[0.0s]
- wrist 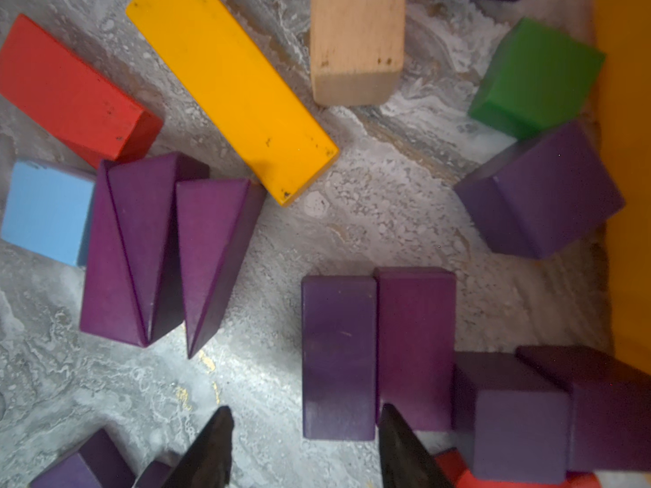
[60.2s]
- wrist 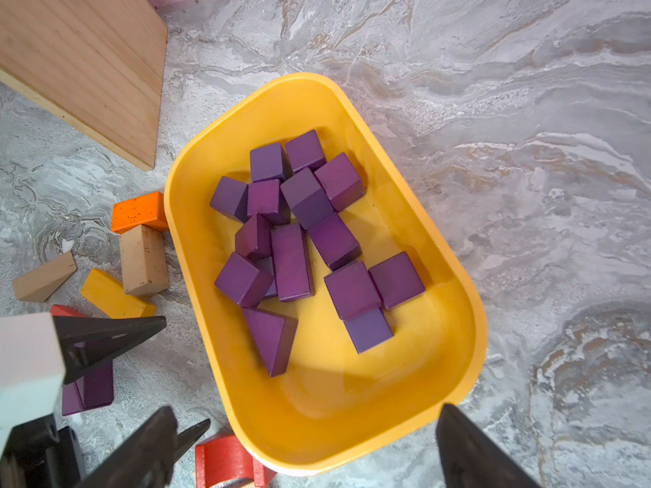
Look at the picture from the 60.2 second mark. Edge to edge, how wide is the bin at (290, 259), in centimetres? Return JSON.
{"result_cm": 16.3}
